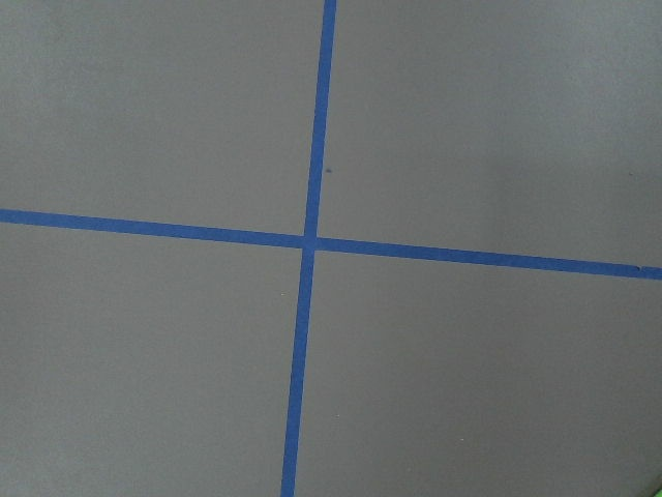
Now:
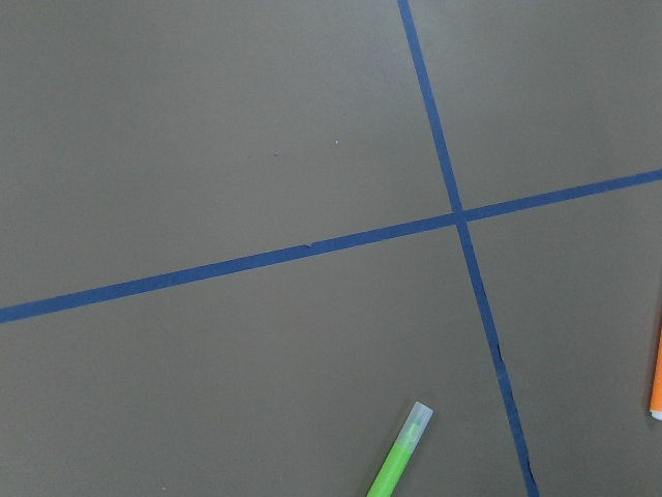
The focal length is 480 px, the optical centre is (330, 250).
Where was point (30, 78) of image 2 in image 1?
[440, 50]
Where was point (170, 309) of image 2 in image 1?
[503, 286]
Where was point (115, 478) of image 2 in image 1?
[422, 416]
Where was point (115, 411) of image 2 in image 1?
[437, 359]
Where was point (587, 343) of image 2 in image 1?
out of view
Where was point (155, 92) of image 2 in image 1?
[539, 88]
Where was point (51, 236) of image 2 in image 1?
[423, 193]
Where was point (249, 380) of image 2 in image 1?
[554, 373]
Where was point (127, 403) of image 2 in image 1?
[448, 355]
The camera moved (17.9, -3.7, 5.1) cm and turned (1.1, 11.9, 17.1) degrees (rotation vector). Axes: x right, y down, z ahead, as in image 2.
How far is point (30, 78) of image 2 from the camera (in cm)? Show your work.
In image 1: (440, 50)
Lens distortion: small
Corrected for the turn = (440, 50) rotated by (-1.1, -11.9, -17.1) degrees = (279, 55)
Disparity in x = 279 - 30 = 249 px
Pixels from centre = 279 - 330 = -51 px
Depth = (focal length * move right - pixels from centre * move ahead) / disparity = (480 * 17.9 - (-51) * 5.1) / 249 = (8592 - (-260.1)) / 249 = 8852.1 / 249 = 35.6 cm
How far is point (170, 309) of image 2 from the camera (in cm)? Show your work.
In image 1: (503, 286)
Lens distortion: small
Corrected for the turn = (503, 286) rotated by (-1.1, -11.9, -17.1) degrees = (402, 258)
Disparity in x = 402 - 170 = 232 px
Pixels from centre = 402 - 330 = 72 px
Depth = (focal length * move right - pixels from centre * move ahead) / disparity = (480 * 17.9 - 72 * 5.1) / 232 = (8592 - 367.2) / 232 = 8224.8 / 232 = 35.5 cm
